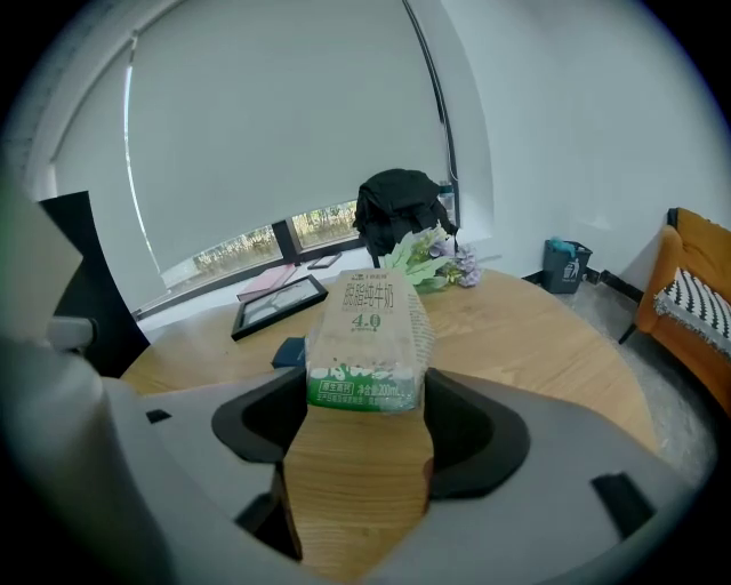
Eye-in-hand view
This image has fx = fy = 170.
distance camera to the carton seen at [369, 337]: 9.4 centimeters.
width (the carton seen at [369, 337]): 7.6 centimeters.
